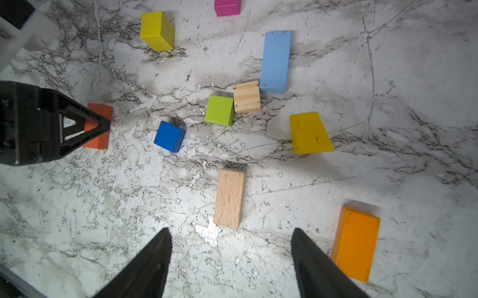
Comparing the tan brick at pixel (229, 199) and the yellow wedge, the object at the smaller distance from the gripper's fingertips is the tan brick.
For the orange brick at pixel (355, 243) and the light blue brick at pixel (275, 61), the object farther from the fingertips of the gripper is the light blue brick.
